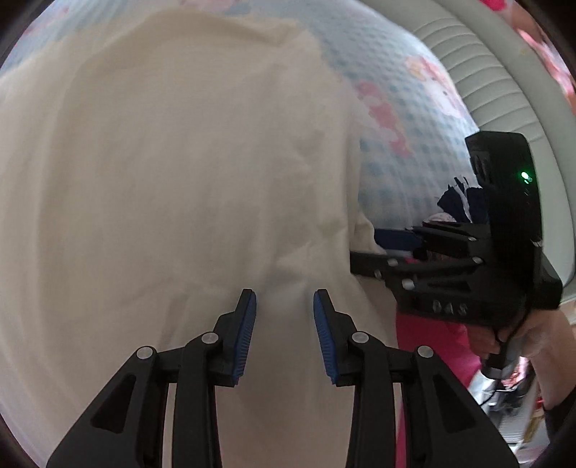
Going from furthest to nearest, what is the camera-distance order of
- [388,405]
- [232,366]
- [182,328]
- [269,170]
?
[269,170] > [182,328] > [232,366] > [388,405]

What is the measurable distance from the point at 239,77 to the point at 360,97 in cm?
15.8

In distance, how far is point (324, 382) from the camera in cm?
12.9

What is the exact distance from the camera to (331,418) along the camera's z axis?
0.402 ft

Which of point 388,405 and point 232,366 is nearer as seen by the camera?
point 388,405

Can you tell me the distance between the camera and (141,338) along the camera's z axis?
10.8cm

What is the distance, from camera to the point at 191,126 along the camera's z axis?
14.5cm

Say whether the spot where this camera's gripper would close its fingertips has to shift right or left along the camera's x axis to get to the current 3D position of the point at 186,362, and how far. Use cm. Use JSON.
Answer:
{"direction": "left", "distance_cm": 3.4}

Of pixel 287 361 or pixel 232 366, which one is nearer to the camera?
pixel 232 366

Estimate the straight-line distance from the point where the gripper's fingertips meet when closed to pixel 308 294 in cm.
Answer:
1.9

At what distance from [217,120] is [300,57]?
0.504 feet

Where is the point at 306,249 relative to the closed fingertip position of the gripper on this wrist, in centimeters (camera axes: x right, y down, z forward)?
(1.5, -2.8, 1.7)

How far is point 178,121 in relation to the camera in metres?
0.143

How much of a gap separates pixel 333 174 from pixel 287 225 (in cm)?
5.6

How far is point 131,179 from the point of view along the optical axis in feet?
0.414

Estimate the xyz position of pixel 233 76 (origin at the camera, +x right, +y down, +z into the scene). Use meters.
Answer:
(-0.046, -0.150, 0.163)

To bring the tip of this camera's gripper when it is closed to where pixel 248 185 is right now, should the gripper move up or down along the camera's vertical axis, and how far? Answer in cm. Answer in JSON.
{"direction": "up", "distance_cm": 7.0}

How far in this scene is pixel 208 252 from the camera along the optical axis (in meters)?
0.132

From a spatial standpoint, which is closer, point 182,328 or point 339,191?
point 182,328

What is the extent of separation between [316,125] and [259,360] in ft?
0.606

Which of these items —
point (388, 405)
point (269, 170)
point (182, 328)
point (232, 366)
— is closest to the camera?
point (388, 405)

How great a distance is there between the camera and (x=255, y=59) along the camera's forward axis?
17.7cm

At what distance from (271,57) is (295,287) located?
235 millimetres

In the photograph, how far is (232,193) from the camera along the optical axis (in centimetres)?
14.1

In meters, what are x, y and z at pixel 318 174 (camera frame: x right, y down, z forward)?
(0.026, -0.048, 0.162)

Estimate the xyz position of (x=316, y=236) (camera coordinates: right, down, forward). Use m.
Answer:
(0.022, -0.001, 0.152)

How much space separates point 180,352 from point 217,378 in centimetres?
2.0
